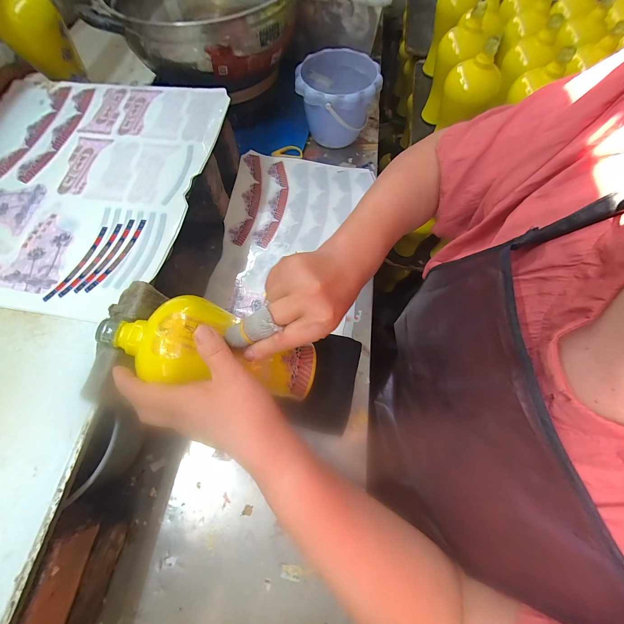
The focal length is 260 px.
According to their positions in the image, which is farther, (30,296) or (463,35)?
(463,35)

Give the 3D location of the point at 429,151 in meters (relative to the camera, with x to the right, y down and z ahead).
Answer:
(0.135, -0.186, 0.305)

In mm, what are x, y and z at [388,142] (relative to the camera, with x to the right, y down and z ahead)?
(326, -725, 1133)

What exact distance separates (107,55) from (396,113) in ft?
3.432

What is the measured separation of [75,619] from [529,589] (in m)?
0.407

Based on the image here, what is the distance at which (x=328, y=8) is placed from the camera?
58.0cm

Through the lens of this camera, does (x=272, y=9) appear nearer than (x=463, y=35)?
Yes

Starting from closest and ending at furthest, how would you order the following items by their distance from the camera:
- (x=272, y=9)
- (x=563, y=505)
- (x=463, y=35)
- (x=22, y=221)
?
(x=563, y=505)
(x=22, y=221)
(x=272, y=9)
(x=463, y=35)

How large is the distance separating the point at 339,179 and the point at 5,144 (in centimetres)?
53.1

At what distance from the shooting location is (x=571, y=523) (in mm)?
149

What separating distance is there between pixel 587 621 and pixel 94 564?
416 millimetres

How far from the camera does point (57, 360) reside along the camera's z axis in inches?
10.94

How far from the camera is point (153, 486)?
340mm

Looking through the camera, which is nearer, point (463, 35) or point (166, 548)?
point (166, 548)

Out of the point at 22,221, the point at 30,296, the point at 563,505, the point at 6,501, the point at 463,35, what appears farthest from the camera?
the point at 463,35

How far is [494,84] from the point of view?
20.92 inches

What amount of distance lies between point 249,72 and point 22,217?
16.37 inches

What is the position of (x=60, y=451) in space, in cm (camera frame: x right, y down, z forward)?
(-23.3, 12.9, 24.5)

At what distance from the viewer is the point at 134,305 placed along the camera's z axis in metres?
0.263

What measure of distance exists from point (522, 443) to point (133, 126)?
584 millimetres

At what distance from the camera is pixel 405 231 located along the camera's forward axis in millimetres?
321

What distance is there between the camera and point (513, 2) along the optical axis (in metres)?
0.654

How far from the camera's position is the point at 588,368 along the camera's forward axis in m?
0.164
